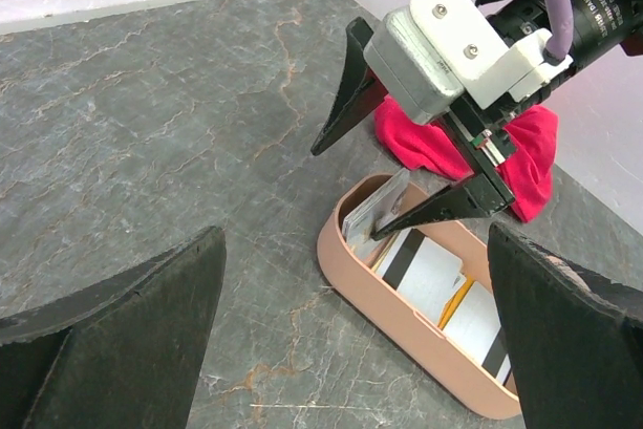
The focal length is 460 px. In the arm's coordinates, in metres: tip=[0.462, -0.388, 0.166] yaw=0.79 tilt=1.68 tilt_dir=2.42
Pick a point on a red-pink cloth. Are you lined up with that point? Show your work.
Red-pink cloth: pixel (420, 145)
Where the gripper would land if lowered straight down: (243, 398)
Offset right in the image ≈ 0.121 m
Offset up in the image ≈ 0.243 m
Image right, in the arm's axes = (cos(yaw), sin(yaw)) = (cos(0.79), sin(0.79)) = (0.704, 0.710)
Image up, in the arm's axes = (-sin(yaw), cos(yaw)) = (-0.710, 0.704)
Move = offset right × image right + offset up × image up = 0.121 × (0.704, 0.710) + 0.243 × (-0.710, 0.704) = (-0.087, 0.257) m
New position = tip + move = (0.462, -0.388) + (-0.087, 0.257) = (0.375, -0.131) m
Distance to move = √((-0.087)² + 0.257²) = 0.271 m
Lined up (within 0.02 m)? 0.271 ≥ 0.02, so no
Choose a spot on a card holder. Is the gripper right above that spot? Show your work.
Card holder: pixel (416, 335)
Where the gripper would land if lowered straight down: (243, 398)
Offset right in the image ≈ 0.096 m
Offset up in the image ≈ 0.043 m
Image right, in the arm's axes = (cos(yaw), sin(yaw)) = (cos(0.79), sin(0.79)) = (0.704, 0.710)
Image up, in the arm's axes = (-sin(yaw), cos(yaw)) = (-0.710, 0.704)
Move = offset right × image right + offset up × image up = 0.096 × (0.704, 0.710) + 0.043 × (-0.710, 0.704) = (0.037, 0.098) m
New position = tip + move = (0.462, -0.388) + (0.037, 0.098) = (0.499, -0.290) m
Distance to move = √(0.037² + 0.098²) = 0.105 m
Lined up (within 0.02 m)? 0.105 ≥ 0.02, so no
